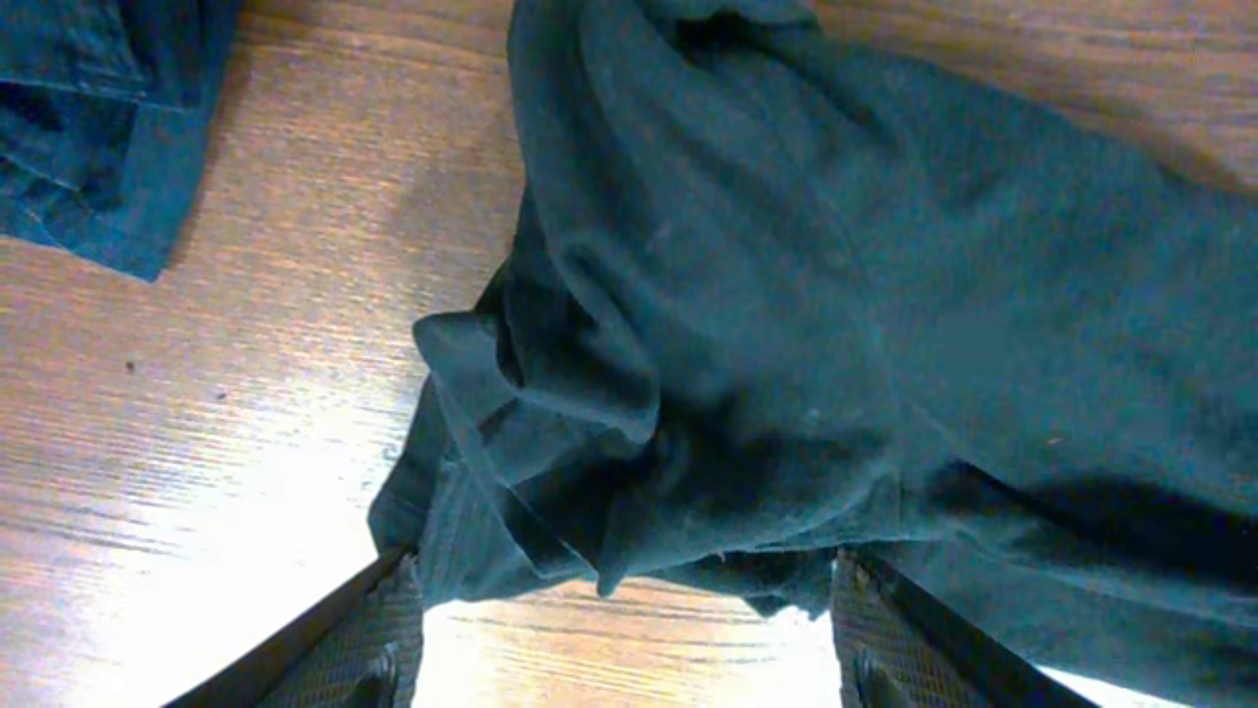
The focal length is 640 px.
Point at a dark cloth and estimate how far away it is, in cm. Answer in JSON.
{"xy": [111, 61], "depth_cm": 12.9}
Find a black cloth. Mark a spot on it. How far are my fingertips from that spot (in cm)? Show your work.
Where the fingertips would meet: pixel (624, 581), depth ≈ 9.5 cm
Black cloth: pixel (861, 321), depth ≈ 16.3 cm
Forward = object depth - fingertip depth = 16.3 - 9.5 = 6.8 cm
Right of the fingertips ≈ 6.0 cm
Down from the fingertips ≈ -4.2 cm
Total distance = √(forward² + right² + down²) = √(6.8² + 6.0² + (-4.2)²) = 10.0 cm
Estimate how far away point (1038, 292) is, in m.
0.155
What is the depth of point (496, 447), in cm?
17.6
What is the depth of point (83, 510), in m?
0.214
